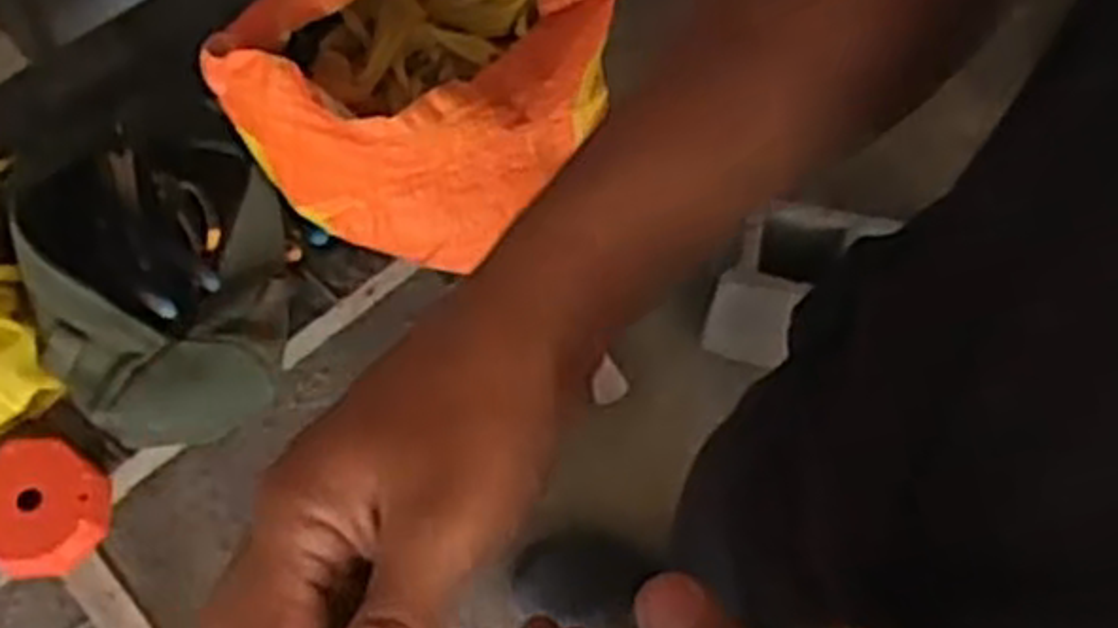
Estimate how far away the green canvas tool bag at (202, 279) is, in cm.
110.5
